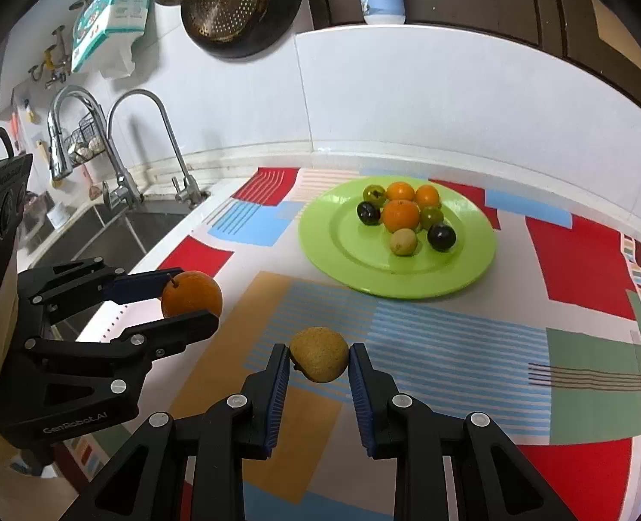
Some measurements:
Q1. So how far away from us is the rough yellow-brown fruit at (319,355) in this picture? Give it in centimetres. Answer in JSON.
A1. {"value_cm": 10.4}

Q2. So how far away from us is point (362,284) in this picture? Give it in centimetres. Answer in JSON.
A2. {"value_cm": 22.1}

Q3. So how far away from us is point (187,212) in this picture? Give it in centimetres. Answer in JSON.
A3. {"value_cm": 45.7}

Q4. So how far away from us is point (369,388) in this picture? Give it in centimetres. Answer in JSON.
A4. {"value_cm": 8.0}

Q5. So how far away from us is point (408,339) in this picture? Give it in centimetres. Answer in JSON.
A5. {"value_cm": 19.4}

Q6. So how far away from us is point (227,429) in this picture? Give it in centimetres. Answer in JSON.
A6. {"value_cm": 5.8}

